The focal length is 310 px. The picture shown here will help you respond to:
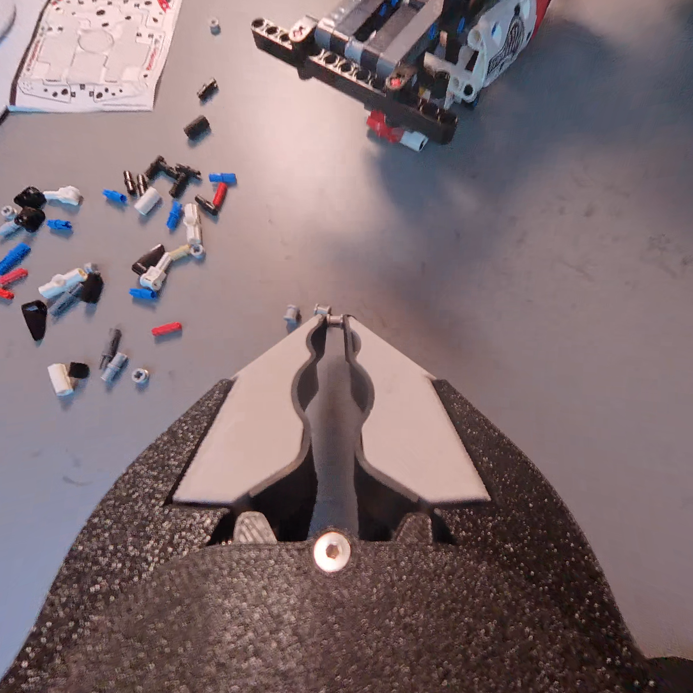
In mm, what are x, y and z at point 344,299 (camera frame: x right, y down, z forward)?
(-1, -25, 173)

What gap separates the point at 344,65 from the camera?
0.132 metres

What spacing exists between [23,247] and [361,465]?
0.248m

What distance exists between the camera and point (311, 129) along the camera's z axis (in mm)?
205

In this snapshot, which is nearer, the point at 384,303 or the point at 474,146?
the point at 384,303

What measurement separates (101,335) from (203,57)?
21.0cm

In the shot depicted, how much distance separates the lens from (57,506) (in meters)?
0.152

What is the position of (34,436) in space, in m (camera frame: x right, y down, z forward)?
(-0.165, 0.048, 0.162)

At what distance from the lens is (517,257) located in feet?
0.568

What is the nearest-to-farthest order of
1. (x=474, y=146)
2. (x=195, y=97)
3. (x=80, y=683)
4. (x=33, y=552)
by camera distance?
1. (x=80, y=683)
2. (x=33, y=552)
3. (x=474, y=146)
4. (x=195, y=97)

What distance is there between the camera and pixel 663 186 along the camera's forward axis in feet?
0.585

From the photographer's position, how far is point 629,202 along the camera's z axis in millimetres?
177

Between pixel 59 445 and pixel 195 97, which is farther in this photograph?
pixel 195 97

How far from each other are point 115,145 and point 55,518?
0.228 meters

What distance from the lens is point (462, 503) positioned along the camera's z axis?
63mm

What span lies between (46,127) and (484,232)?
11.93 inches

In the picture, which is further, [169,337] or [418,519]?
[169,337]

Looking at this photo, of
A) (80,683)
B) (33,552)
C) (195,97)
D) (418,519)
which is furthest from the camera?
(195,97)

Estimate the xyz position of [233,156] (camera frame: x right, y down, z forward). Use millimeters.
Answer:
(-72, -121, 204)

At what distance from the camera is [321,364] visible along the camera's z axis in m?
0.164

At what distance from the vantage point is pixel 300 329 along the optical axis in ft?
0.403

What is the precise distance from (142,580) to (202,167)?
8.81 inches

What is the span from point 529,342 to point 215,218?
19.1 cm
